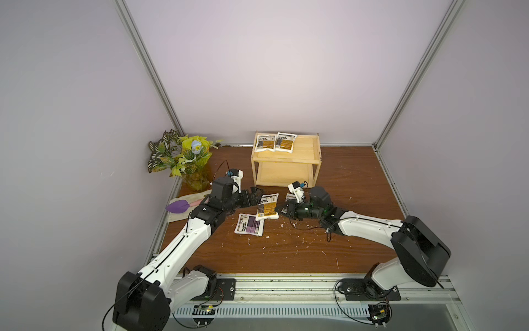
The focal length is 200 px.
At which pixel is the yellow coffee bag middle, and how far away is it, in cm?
(284, 141), 93.0 cm
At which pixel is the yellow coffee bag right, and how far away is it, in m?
(264, 142), 0.936 m
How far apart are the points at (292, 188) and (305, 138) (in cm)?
30.0
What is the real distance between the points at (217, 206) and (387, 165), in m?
1.050
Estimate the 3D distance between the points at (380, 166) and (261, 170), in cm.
68.6
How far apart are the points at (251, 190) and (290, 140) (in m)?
0.330
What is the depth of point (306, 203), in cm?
74.8
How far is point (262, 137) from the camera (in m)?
0.973
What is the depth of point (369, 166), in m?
1.142
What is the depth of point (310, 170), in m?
1.093
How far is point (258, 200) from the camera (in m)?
0.721
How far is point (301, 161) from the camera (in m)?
0.883
